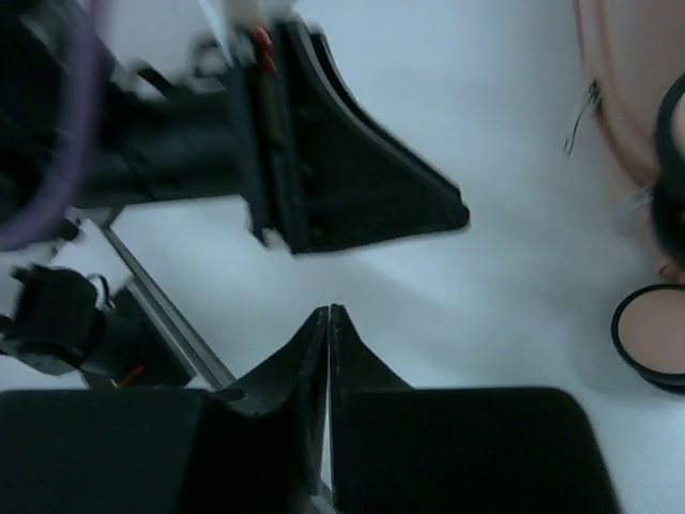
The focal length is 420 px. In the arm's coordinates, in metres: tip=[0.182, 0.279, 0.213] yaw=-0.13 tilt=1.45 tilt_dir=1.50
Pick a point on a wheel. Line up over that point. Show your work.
Wheel: at (653, 334)
Spot straight below the gripper: (467, 418)
Error right in the picture ≈ 0.123 m
Error up in the picture ≈ 0.032 m
Picture right, in the arm's axes = (cos(yaw), sin(yaw)) = (cos(-0.13), sin(-0.13)) = (0.992, -0.130)
Picture up, in the arm's axes = (-sin(yaw), cos(yaw)) = (0.130, 0.992)
Move = error right * picture right + error up * picture up = 0.123 * (0.992, -0.130) + 0.032 * (0.130, 0.992) = (0.126, 0.016) m
Target = tip + move = (0.182, 0.279) + (0.126, 0.016) = (0.308, 0.295) m
Length of the move = sqrt(0.126^2 + 0.016^2) = 0.127 m
Lined up already (within 0.02 m)? 0.127 >= 0.02, so no
